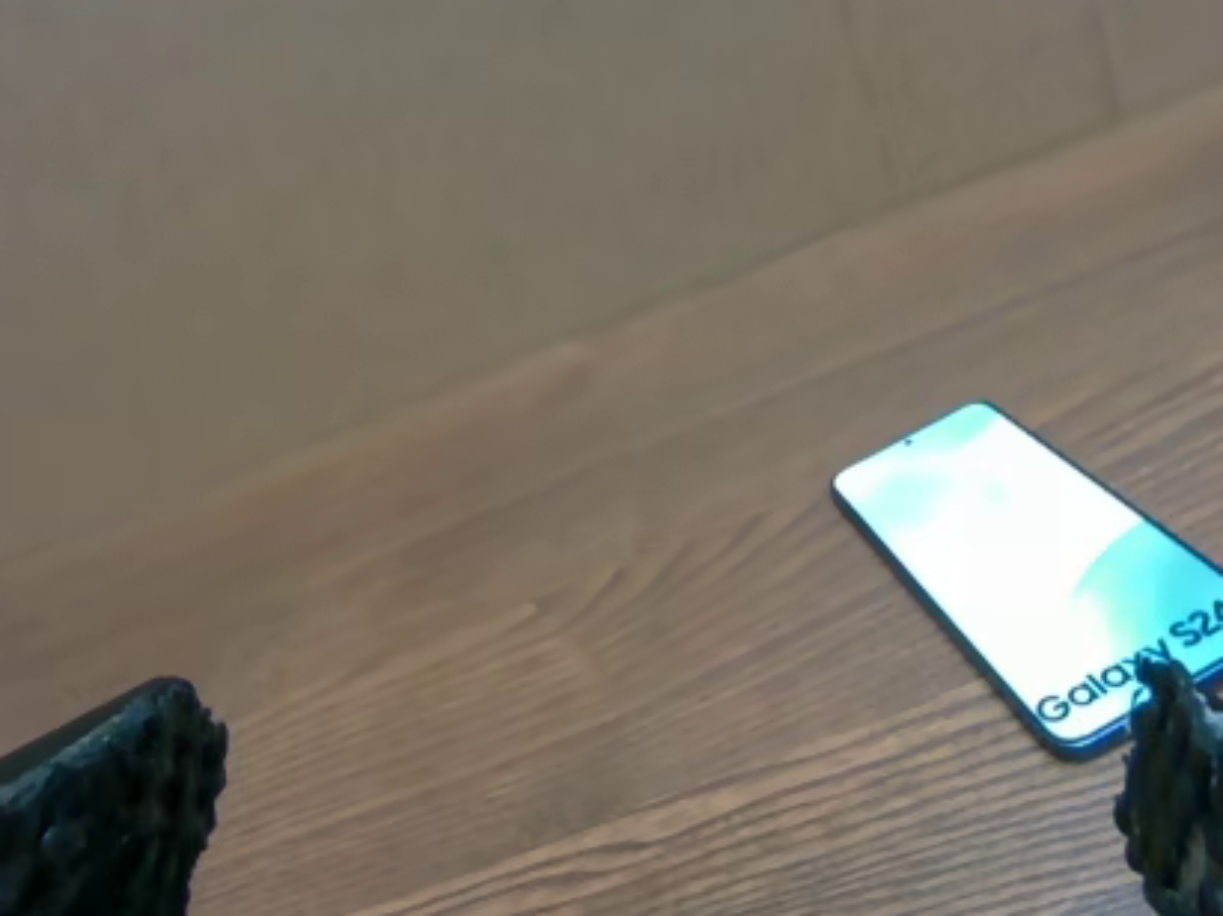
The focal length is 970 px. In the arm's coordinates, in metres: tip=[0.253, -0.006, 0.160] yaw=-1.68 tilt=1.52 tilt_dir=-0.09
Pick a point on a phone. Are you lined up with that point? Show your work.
Phone: pixel (1066, 587)
Spot straight below the gripper: below the image
Offset right in the image ≈ 0.073 m
Offset up in the image ≈ 0.169 m
Image right, in the arm's axes = (cos(yaw), sin(yaw)) = (cos(-1.68), sin(-1.68)) = (-0.109, -0.994)
Image up, in the arm's axes = (-sin(yaw), cos(yaw)) = (0.994, -0.109)
Move = offset right × image right + offset up × image up = 0.073 × (-0.109, -0.994) + 0.169 × (0.994, -0.109) = (0.160, -0.091) m
Target = tip + move = (0.253, -0.006) + (0.160, -0.091) = (0.413, -0.097) m
Distance to move = √(0.160² + (-0.091)²) = 0.184 m
Lined up (within 0.02 m)? 0.184 ≥ 0.02, so no
